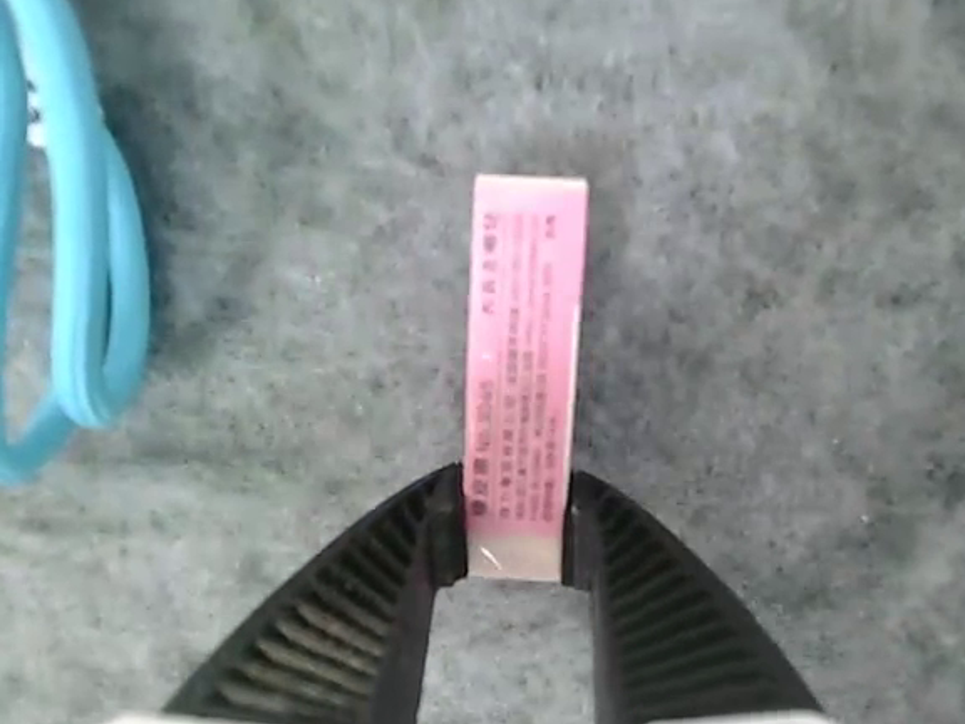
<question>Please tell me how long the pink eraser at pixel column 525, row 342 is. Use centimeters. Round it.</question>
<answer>6</answer>
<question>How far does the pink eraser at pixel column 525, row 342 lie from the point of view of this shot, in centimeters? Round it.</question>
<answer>11</answer>
